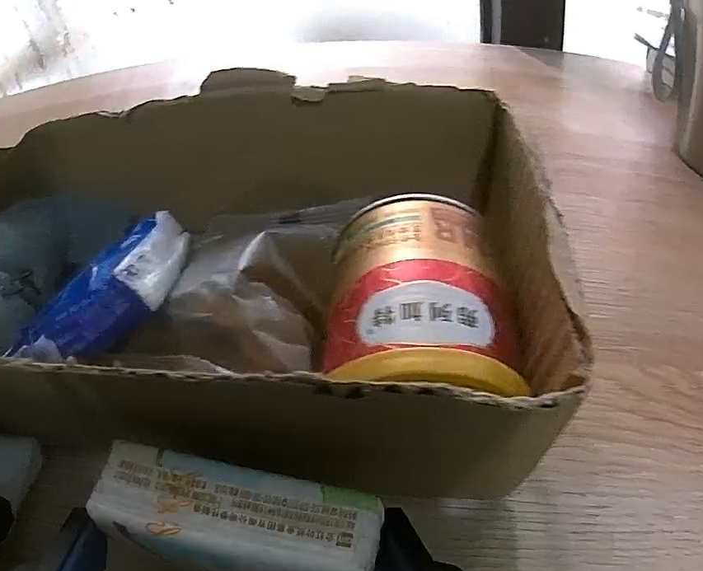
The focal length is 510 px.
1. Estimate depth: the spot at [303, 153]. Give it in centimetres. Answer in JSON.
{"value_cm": 19.3}
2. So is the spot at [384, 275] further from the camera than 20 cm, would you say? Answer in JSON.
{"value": false}
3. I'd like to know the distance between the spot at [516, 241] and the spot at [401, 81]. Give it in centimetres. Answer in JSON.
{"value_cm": 24.9}
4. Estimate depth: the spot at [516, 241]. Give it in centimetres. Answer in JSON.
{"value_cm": 15.0}
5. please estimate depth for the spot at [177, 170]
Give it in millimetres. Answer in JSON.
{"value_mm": 201}
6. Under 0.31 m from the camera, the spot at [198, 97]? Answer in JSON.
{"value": true}
